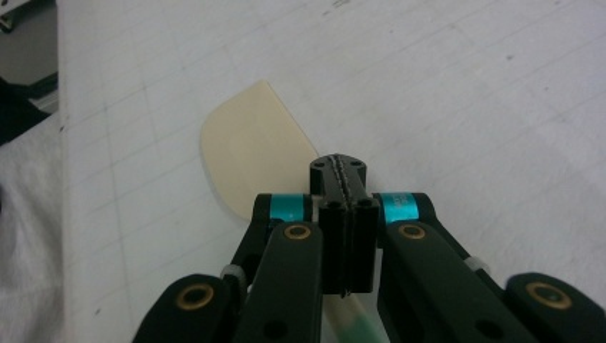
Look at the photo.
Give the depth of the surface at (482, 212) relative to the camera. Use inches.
3.8 inches.
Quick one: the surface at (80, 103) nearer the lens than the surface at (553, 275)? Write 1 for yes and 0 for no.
0
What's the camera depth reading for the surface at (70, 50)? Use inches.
7.8 inches.
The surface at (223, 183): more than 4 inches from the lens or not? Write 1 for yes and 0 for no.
1
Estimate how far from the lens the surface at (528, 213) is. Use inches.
3.7 inches.
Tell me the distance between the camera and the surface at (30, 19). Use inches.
59.5 inches.
